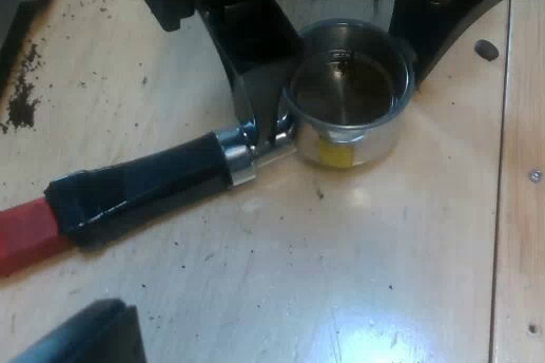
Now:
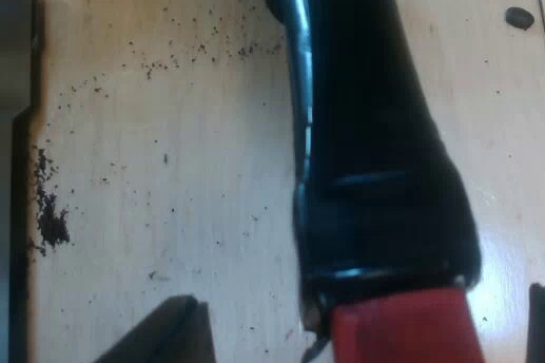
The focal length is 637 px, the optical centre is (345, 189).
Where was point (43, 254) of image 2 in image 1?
[4, 132]
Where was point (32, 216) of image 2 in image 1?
[6, 97]
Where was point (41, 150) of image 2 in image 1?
[34, 45]
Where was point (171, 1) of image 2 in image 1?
out of view
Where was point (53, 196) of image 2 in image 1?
[31, 85]
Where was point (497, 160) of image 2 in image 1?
[437, 158]
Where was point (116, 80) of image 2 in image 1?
[122, 6]
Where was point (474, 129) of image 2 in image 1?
[425, 127]
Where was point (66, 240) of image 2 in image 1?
[30, 125]
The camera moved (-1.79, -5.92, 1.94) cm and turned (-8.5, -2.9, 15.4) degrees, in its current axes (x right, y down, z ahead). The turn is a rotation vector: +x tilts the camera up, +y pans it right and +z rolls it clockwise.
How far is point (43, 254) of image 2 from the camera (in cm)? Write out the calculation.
In image 1: (4, 132)
Lens distortion: small
With the camera's turn undone = (4, 132) rotated by (8.5, 2.9, -15.4) degrees = (25, 127)
Disparity in y = 127 - 254 = -127 px
Pixels from centre = 127 - 189 = -62 px
Depth = (focal length * move down - pixels from centre * move ahead) / disparity = (637 * (-5.92) - (-62) * 1.94) / (-127) = (-3771.04 - (-120.28)) / (-127) = -3650.76 / (-127) = 28.7 cm
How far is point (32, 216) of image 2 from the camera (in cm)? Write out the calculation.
In image 1: (6, 97)
Lens distortion: small
With the camera's turn undone = (6, 97) rotated by (8.5, 2.9, -15.4) degrees = (15, 93)
Disparity in y = 93 - 216 = -123 px
Pixels from centre = 93 - 189 = -96 px
Depth = (focal length * move down - pixels from centre * move ahead) / disparity = (637 * (-5.92) - (-96) * 1.94) / (-123) = (-3771.04 - (-186.24)) / (-123) = -3584.8 / (-123) = 29.1 cm
